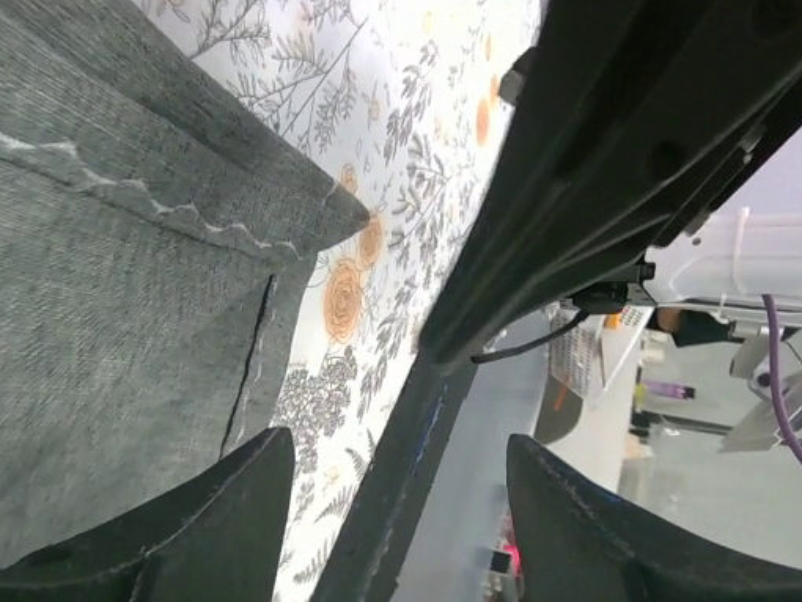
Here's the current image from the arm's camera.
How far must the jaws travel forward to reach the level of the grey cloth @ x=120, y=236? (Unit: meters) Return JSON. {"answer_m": 0.051}
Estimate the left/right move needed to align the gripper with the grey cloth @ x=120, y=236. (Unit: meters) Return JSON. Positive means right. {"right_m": -0.075}
